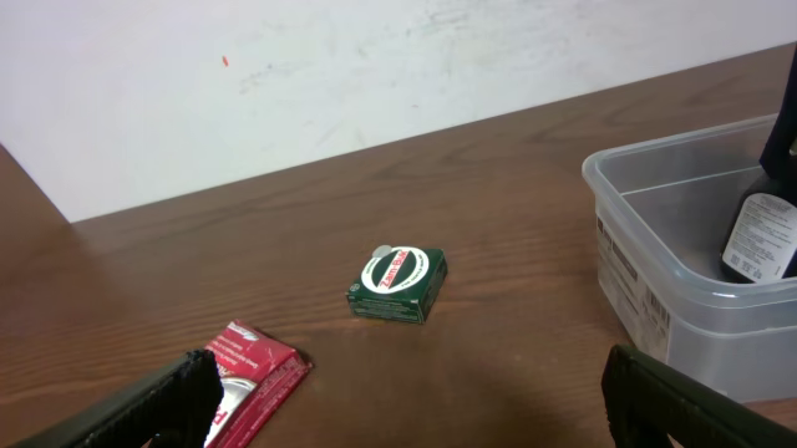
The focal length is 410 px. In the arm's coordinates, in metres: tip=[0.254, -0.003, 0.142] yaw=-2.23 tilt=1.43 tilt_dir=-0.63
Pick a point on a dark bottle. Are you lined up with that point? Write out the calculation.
Dark bottle: pixel (760, 248)
Going straight down, the gripper lands: below the image
Error right in the image ~ 0.188 m
Error up in the image ~ 0.120 m
Image right, in the arm's axes = (cos(yaw), sin(yaw)) = (cos(-2.23), sin(-2.23)) = (-0.612, -0.790)
Image up, in the arm's axes = (-sin(yaw), cos(yaw)) = (0.790, -0.612)
Move = error right * image right + error up * image up = 0.188 * (-0.612, -0.790) + 0.120 * (0.790, -0.612) = (-0.020, -0.222) m
Target = tip + move = (0.254, -0.003) + (-0.020, -0.222) = (0.234, -0.225) m
Distance to move = sqrt((-0.020)**2 + (-0.222)**2) = 0.223 m
Lined up (within 0.02 m)? 0.223 >= 0.02, so no
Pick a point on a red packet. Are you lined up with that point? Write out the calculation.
Red packet: pixel (264, 367)
Going straight down, the gripper lands: below the image
Error right in the image ~ -0.120 m
Error up in the image ~ 0.109 m
Image right, in the arm's axes = (cos(yaw), sin(yaw)) = (cos(-2.23), sin(-2.23)) = (-0.612, -0.790)
Image up, in the arm's axes = (-sin(yaw), cos(yaw)) = (0.790, -0.612)
Move = error right * image right + error up * image up = -0.120 * (-0.612, -0.790) + 0.109 * (0.790, -0.612) = (0.160, 0.028) m
Target = tip + move = (0.254, -0.003) + (0.160, 0.028) = (0.414, 0.025) m
Distance to move = sqrt(0.160**2 + 0.028**2) = 0.162 m
Lined up (within 0.02 m)? 0.162 >= 0.02, so no
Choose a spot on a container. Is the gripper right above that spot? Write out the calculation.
Container: pixel (712, 325)
Going straight down, the gripper lands: below the image
Error right in the image ~ 0.122 m
Error up in the image ~ 0.059 m
Image right, in the arm's axes = (cos(yaw), sin(yaw)) = (cos(-2.23), sin(-2.23)) = (-0.612, -0.790)
Image up, in the arm's axes = (-sin(yaw), cos(yaw)) = (0.790, -0.612)
Move = error right * image right + error up * image up = 0.122 * (-0.612, -0.790) + 0.059 * (0.790, -0.612) = (-0.028, -0.132) m
Target = tip + move = (0.254, -0.003) + (-0.028, -0.132) = (0.226, -0.135) m
Distance to move = sqrt((-0.028)**2 + (-0.132)**2) = 0.135 m
Lined up (within 0.02 m)? 0.135 >= 0.02, so no
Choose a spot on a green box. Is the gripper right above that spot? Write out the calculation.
Green box: pixel (394, 290)
Going straight down, the gripper lands: below the image
Error right in the image ~ -0.033 m
Error up in the image ~ 0.170 m
Image right, in the arm's axes = (cos(yaw), sin(yaw)) = (cos(-2.23), sin(-2.23)) = (-0.612, -0.790)
Image up, in the arm's axes = (-sin(yaw), cos(yaw)) = (0.790, -0.612)
Move = error right * image right + error up * image up = -0.033 * (-0.612, -0.790) + 0.170 * (0.790, -0.612) = (0.154, -0.078) m
Target = tip + move = (0.254, -0.003) + (0.154, -0.078) = (0.408, -0.081) m
Distance to move = sqrt(0.154**2 + (-0.078)**2) = 0.173 m
Lined up (within 0.02 m)? 0.173 >= 0.02, so no
